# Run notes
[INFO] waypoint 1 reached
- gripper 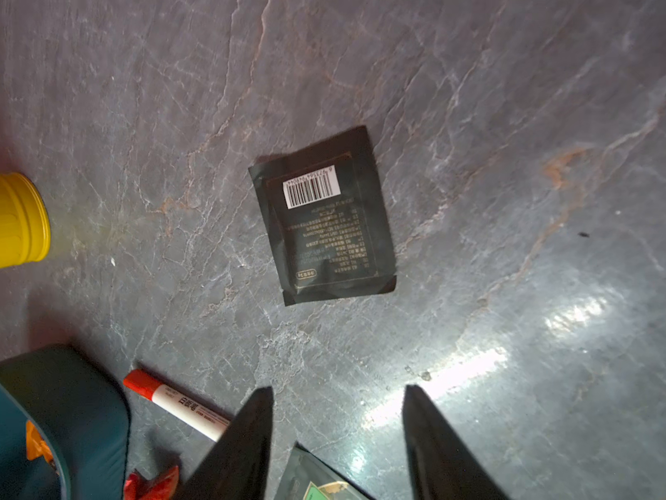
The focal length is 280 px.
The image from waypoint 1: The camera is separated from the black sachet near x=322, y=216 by 17.2 centimeters.
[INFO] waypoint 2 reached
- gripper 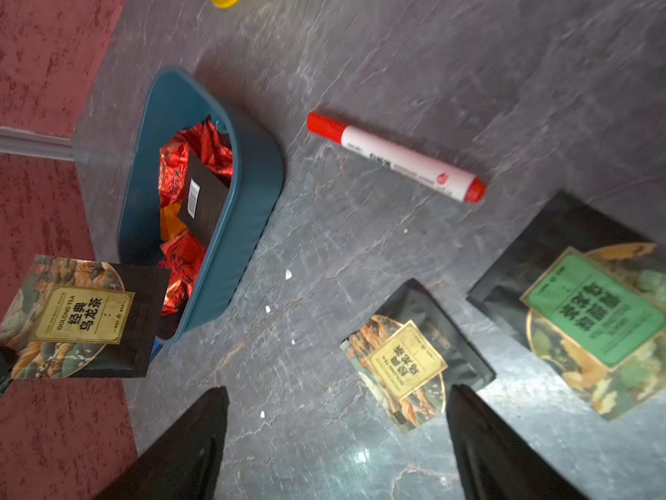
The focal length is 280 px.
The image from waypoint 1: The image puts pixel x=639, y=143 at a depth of 11.4 centimeters.
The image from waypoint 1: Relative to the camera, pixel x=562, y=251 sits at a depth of 13.2 centimeters.
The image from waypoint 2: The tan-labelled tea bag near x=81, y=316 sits 19.9 centimeters from the camera.
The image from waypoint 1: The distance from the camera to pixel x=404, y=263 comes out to 16.2 centimeters.
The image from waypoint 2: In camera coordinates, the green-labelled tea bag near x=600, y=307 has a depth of 14.7 centimeters.
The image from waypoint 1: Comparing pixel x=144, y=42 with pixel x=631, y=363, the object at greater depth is pixel x=144, y=42.
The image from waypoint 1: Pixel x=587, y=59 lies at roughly 11.5 centimeters from the camera.
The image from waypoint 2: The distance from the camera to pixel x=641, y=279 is 13.9 centimeters.
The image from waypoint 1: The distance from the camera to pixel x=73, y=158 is 25.8 centimeters.
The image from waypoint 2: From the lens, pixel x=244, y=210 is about 23.6 centimeters away.
